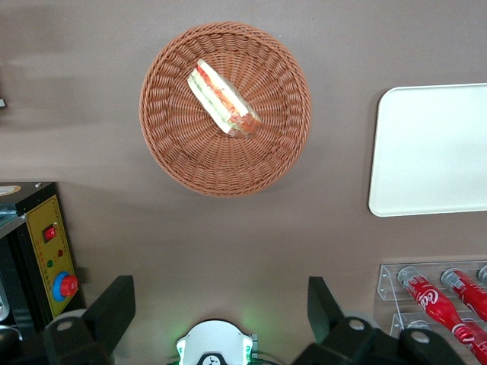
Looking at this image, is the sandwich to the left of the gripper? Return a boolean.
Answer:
true
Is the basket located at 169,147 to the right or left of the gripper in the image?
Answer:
left
